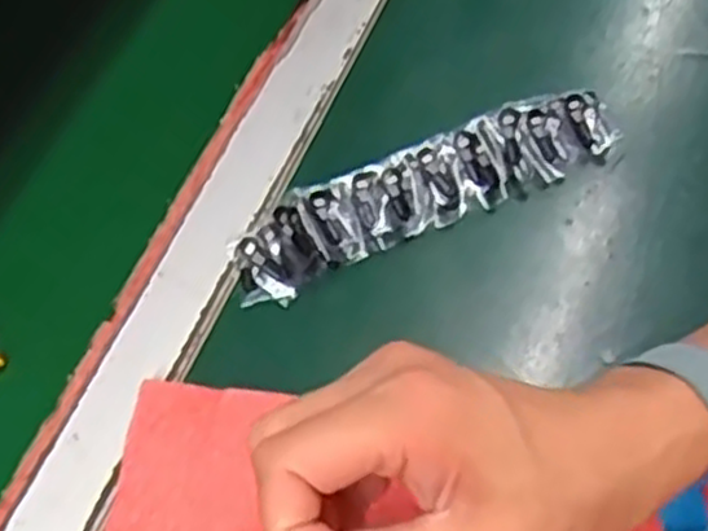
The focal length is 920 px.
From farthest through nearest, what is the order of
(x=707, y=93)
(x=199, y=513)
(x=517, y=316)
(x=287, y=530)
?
(x=707, y=93)
(x=517, y=316)
(x=199, y=513)
(x=287, y=530)

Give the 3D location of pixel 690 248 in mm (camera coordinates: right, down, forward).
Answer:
(163, -8, 441)

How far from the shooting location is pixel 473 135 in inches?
17.98

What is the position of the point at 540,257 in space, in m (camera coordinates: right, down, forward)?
(0.089, -0.004, 0.439)

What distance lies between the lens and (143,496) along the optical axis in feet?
1.277

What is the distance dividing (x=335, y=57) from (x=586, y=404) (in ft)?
0.909

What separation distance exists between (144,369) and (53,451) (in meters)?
0.052

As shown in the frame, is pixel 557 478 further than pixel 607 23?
No

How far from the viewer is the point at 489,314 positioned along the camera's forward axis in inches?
16.75

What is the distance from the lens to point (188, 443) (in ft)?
1.305

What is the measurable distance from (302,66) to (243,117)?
4.7cm

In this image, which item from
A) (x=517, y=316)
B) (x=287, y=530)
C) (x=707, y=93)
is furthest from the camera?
(x=707, y=93)

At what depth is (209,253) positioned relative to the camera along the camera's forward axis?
0.455 meters

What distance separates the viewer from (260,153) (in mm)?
485

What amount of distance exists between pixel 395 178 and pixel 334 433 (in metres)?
0.205

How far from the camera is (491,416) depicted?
0.914 feet

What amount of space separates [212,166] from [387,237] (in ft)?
0.338

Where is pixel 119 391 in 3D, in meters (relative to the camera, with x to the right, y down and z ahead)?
(-0.106, 0.057, 0.420)

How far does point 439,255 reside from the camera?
1.437 ft

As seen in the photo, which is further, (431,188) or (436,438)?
(431,188)

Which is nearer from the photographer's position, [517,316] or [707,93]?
[517,316]

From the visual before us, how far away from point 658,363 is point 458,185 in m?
0.156

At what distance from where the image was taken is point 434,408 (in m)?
0.273
